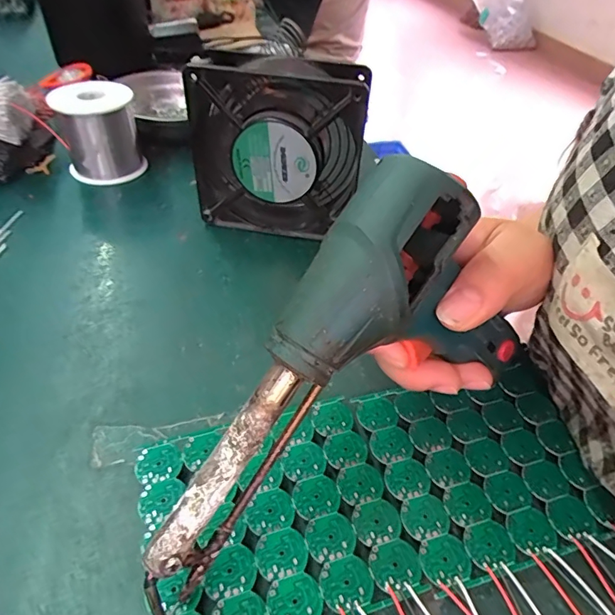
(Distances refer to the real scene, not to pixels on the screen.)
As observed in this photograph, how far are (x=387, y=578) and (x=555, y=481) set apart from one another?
0.098 metres

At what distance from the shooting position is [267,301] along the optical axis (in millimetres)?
314

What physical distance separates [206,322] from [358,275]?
16.7cm

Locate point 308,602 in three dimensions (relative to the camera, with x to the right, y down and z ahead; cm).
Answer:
(0.0, 11.4, 17.7)

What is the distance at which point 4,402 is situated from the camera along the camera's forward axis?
24.0 centimetres

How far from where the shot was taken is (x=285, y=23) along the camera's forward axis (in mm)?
436

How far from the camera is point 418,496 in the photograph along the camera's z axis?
0.212 m

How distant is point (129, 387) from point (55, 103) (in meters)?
0.267

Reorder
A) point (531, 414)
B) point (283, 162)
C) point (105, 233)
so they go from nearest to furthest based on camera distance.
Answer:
point (531, 414) < point (283, 162) < point (105, 233)

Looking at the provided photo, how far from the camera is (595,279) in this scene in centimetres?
16.2

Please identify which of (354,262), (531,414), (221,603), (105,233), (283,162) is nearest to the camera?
(354,262)

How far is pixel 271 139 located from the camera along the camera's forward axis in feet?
1.011

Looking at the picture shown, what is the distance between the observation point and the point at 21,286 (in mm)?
307

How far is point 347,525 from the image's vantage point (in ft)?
0.656

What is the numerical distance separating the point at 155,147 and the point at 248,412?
1.255 ft

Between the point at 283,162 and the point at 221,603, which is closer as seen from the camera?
the point at 221,603

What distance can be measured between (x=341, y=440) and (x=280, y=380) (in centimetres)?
8.5

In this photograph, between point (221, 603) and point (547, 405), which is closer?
point (221, 603)

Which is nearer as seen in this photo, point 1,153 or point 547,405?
point 547,405

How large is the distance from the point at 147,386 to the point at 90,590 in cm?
10.0

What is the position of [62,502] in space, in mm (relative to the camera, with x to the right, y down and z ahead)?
(-110, 88, 206)

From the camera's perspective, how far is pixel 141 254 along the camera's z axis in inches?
13.47

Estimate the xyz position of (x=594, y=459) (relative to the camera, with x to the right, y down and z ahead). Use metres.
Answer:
(0.123, 0.065, 0.197)
